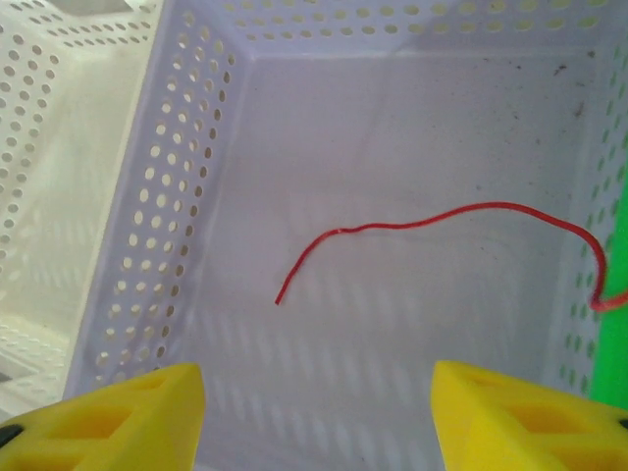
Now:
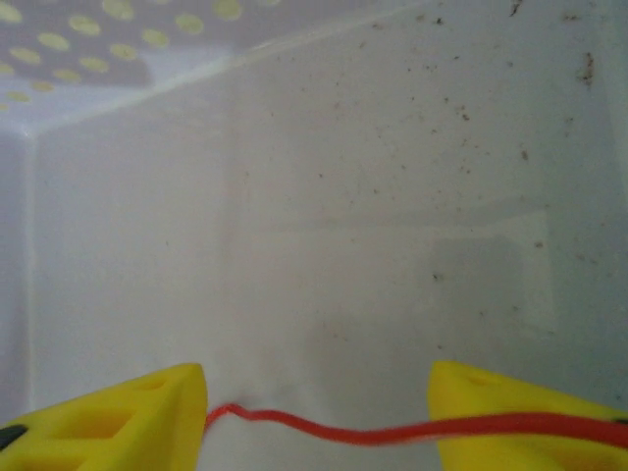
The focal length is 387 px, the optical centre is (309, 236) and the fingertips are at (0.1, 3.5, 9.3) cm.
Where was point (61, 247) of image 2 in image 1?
[253, 129]
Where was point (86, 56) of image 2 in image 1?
[306, 27]
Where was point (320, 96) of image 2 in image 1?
[443, 86]
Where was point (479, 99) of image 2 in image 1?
[525, 110]
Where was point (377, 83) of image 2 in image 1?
[477, 88]
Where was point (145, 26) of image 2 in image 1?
[346, 24]
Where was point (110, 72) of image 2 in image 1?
[311, 39]
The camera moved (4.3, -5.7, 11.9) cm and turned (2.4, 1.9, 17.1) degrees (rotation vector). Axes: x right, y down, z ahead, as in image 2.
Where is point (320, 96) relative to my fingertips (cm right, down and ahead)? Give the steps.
Same point in image 1: (443, 86)
Lens distortion: small
With the camera's turn undone = (443, 86) rotated by (-2.4, -1.9, -17.1) degrees = (381, 76)
Disparity in x = 381 - 320 = 61 px
Pixels from centre = 381 - 309 = 72 px
Depth = (focal length × move right - pixels from centre × move ahead) / disparity = (387 × 4.3 - 72 × 11.9) / 61 = (1664.1 - 856.8) / 61 = 807.3 / 61 = 13.2 cm
Right of the camera = (x - centre x) × depth / focal length = (320 - 309) × 13.2 / 387 = 0.4 cm
Down from the camera = (y - centre y) × depth / focal length = (96 - 236) × 13.2 / 387 = -4.8 cm
Offset = (right, down, depth) - fingertips = (0.4, -4.8, 13.2) - (0.1, 3.5, 9.3) = (0.3, -8.3, 3.9) cm
Between the fingers? no
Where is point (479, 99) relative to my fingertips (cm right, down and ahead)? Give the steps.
Same point in image 1: (525, 110)
Lens distortion: small, but the parallax is too slight for a reliable depth
Depth by eye ≈ 10.8 cm
Right of the camera = (x - centre x) × depth / focal length = (479 - 309) × 10.8 / 387 = 4.7 cm
Down from the camera = (y - centre y) × depth / focal length = (99 - 236) × 10.8 / 387 = -3.8 cm
Offset = (right, down, depth) - fingertips = (4.7, -3.8, 10.8) - (0.1, 3.5, 9.3) = (4.6, -7.3, 1.5) cm
Between the fingers? no
